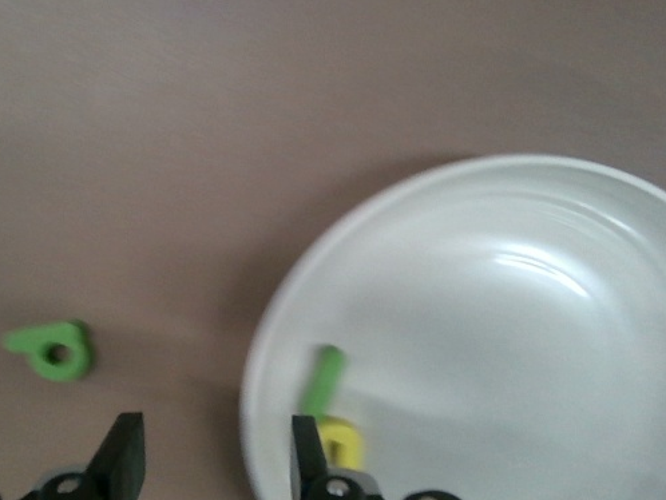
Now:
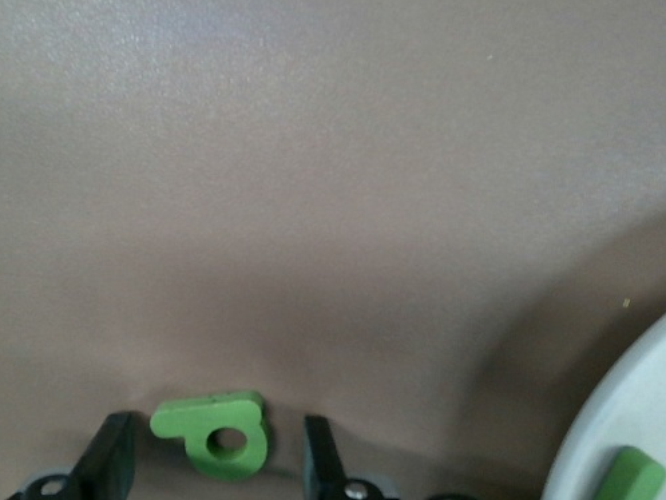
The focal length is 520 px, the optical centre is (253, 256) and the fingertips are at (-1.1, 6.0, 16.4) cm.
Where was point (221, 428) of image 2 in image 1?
[52, 344]
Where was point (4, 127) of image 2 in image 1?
out of view
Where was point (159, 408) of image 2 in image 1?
[9, 332]
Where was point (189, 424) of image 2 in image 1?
[28, 342]
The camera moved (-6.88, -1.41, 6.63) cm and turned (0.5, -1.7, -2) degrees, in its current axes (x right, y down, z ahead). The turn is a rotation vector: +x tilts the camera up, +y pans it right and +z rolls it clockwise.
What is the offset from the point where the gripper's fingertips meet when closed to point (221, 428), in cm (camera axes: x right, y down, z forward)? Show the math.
In image 1: (52, 344)
Lens distortion: small
Corrected for the turn = (52, 344) rotated by (-0.5, 1.7, 2) degrees = (66, 341)
Disparity in x = 66 - 221 = -155 px
Pixels from centre = 66 - 253 = -187 px
Depth = (focal length · move right - pixels from centre · move ahead) / disparity = (520 · (-6.88) - (-187) · 6.63) / (-155) = (-3577.6 - (-1239.81)) / (-155) = -2337.79 / (-155) = 15.1 cm
Right of the camera = (x - centre x) · depth / focal length = (221 - 253) · 15.1 / 520 = -0.9 cm
Down from the camera = (y - centre y) · depth / focal length = (428 - 256) · 15.1 / 520 = 5.0 cm
Offset = (right, down, depth) - fingertips = (-0.9, 5.0, 15.1) - (-1.1, 6.0, 16.4) = (0.2, -1.0, -1.3) cm
Would closing now pinch that exact spot? maybe
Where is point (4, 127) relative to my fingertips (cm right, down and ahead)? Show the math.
In image 1: out of view, so can't triangulate
Depth by eye ≈ 14.6 cm
Right of the camera = (x - centre x) · depth / focal length = (4 - 253) · 14.6 / 520 = -7.0 cm
Down from the camera = (y - centre y) · depth / focal length = (127 - 256) · 14.6 / 520 = -3.6 cm
Offset = (right, down, depth) - fingertips = (-7.0, -3.6, 14.6) - (-1.1, 6.0, 16.4) = (-5.9, -9.6, -1.8) cm
Would closing now pinch that exact spot? no
